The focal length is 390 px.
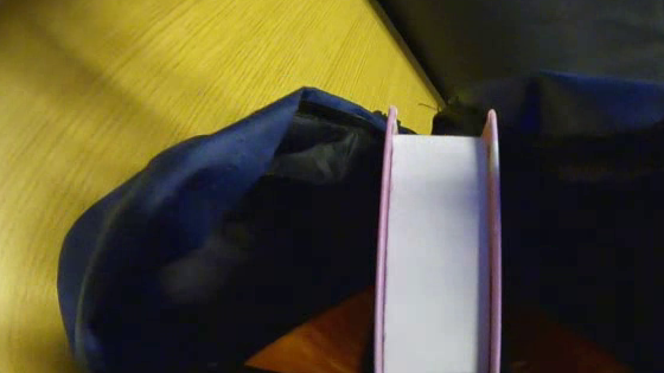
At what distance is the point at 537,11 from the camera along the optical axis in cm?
29.9

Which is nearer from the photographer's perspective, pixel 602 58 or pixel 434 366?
pixel 434 366

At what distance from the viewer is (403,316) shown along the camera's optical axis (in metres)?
0.102

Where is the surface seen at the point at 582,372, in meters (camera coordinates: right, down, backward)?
(0.057, 0.058, -0.071)

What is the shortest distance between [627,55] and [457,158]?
358mm

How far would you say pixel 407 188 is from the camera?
0.363 feet

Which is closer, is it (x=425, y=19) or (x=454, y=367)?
(x=454, y=367)

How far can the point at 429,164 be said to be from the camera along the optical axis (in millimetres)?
111

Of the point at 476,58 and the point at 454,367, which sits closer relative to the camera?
the point at 454,367

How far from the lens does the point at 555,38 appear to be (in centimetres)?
31.9

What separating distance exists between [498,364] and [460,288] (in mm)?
28

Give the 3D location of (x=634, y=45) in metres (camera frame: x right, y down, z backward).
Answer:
(0.309, -0.163, -0.275)

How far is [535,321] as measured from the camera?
0.102 meters

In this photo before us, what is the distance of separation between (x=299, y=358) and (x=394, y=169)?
69 mm

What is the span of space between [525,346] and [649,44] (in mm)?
389

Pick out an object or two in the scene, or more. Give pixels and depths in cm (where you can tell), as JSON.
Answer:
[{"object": "navy schoolbag", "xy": [183, 219]}, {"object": "yellow wooden table", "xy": [161, 29]}, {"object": "book", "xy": [439, 314], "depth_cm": 9.9}]

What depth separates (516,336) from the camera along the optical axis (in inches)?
3.79

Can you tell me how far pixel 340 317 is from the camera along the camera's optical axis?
11.5 cm
